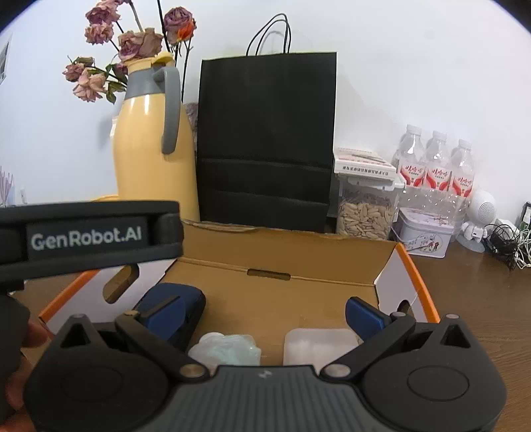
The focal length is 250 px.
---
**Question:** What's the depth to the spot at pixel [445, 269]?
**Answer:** Approx. 0.349 m

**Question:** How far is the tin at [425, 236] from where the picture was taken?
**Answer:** Approx. 0.371 m

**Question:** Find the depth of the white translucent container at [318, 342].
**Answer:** Approx. 0.188 m

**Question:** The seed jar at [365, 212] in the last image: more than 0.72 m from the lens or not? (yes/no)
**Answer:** No

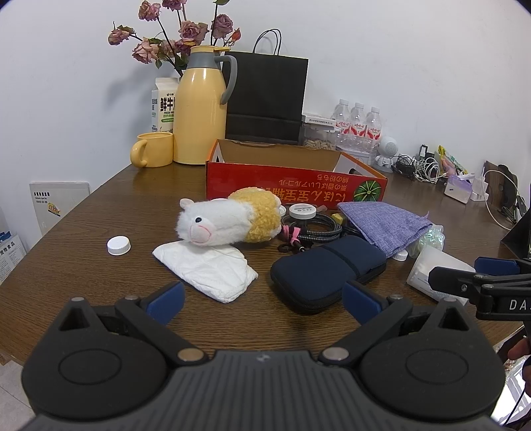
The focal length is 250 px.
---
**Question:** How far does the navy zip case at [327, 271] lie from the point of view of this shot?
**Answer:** Approx. 0.231 m

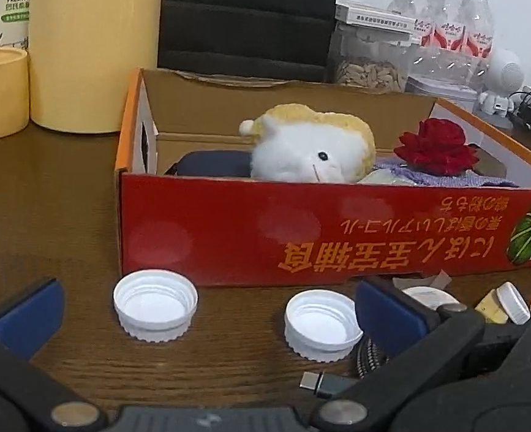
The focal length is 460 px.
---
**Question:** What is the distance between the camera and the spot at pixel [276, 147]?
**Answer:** Approx. 0.279 m

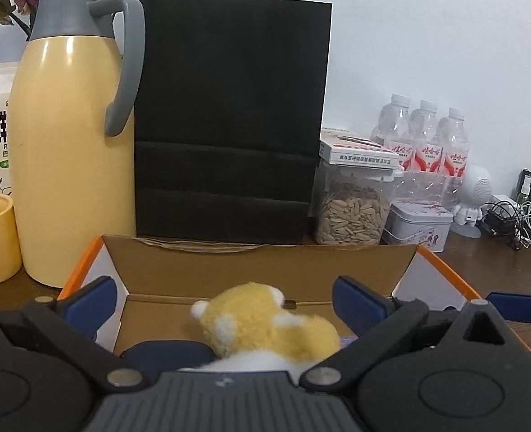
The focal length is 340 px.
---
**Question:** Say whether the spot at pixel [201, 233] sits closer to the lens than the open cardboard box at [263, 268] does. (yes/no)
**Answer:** No

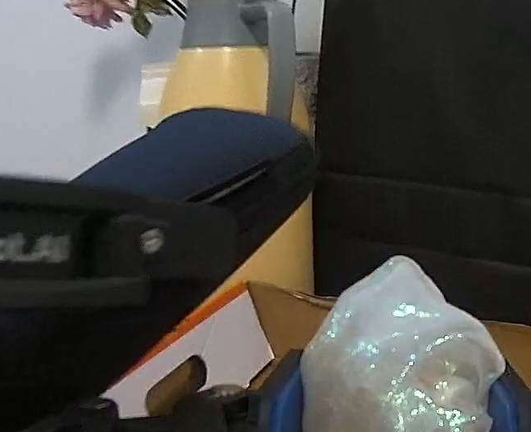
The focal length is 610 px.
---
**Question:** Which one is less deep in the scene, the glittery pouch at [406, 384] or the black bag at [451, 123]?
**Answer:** The glittery pouch

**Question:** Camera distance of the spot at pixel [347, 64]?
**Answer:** Approx. 0.566 m

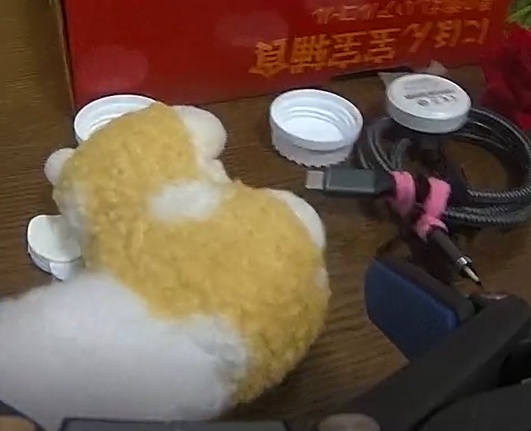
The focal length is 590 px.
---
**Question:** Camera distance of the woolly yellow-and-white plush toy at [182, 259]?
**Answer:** Approx. 0.142 m

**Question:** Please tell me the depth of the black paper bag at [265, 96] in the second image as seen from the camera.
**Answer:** Approx. 0.672 m

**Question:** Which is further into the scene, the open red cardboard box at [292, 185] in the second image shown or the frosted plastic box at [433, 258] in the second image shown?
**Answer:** The open red cardboard box

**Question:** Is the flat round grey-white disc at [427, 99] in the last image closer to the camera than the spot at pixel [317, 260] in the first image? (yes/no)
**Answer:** Yes

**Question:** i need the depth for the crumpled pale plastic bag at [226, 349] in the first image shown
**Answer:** Approx. 0.160 m

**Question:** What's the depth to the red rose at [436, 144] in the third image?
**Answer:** Approx. 0.316 m

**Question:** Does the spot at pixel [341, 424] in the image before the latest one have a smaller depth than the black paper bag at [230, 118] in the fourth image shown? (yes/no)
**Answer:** Yes

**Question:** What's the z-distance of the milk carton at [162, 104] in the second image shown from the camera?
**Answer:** Approx. 0.591 m

